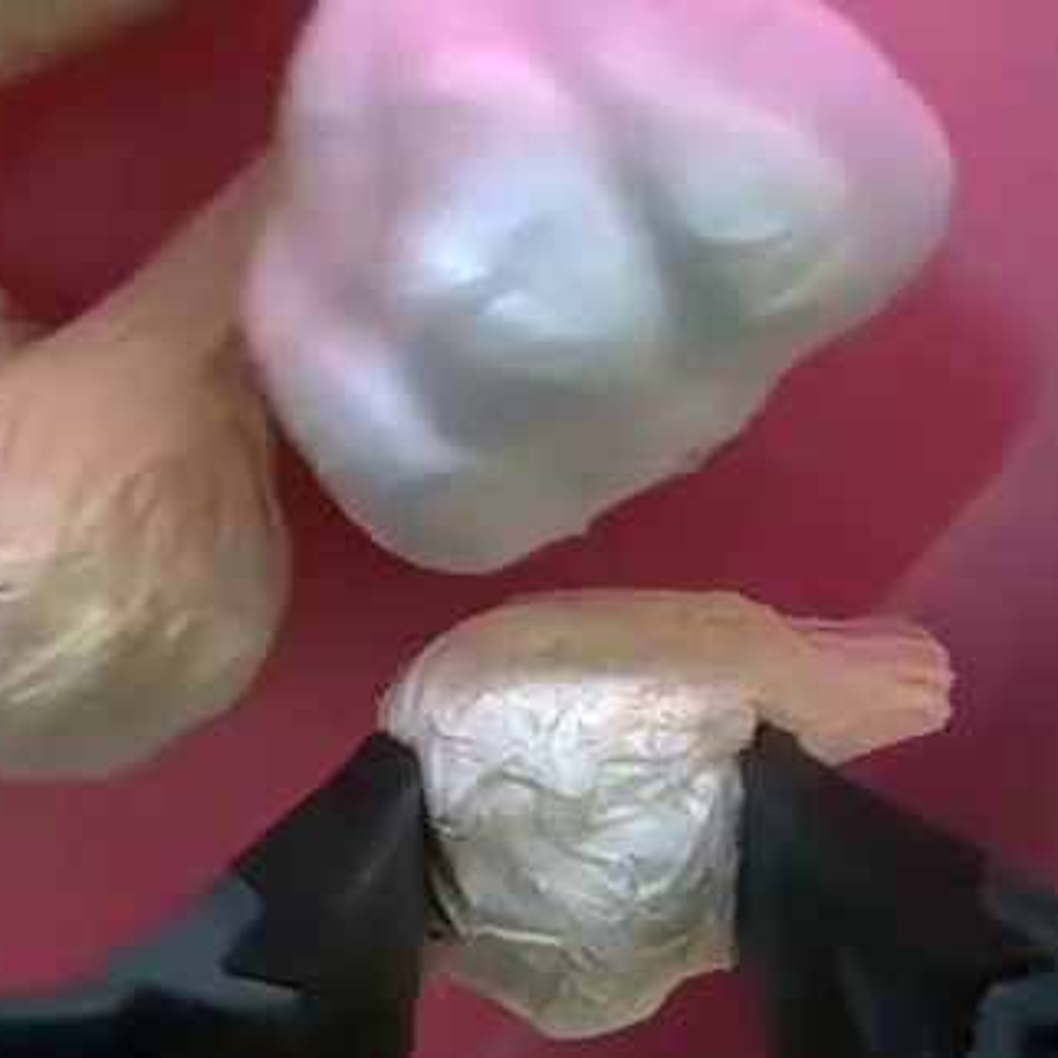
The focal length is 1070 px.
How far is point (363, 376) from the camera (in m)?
0.083
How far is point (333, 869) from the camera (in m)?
0.073
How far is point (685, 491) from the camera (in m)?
0.140
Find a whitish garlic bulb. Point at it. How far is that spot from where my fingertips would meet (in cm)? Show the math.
Where the fingertips would meet: pixel (598, 776), depth ≈ 10.9 cm
Whitish garlic bulb: pixel (576, 711), depth ≈ 10.0 cm
Forward = object depth − fingertip depth = 10.0 − 10.9 = -0.9 cm
Right of the fingertips ≈ -0.3 cm
Down from the fingertips ≈ -0.8 cm
Straight-line distance = √(forward² + right² + down²) = √((-0.9)² + (-0.3)² + (-0.8)²) = 1.2 cm
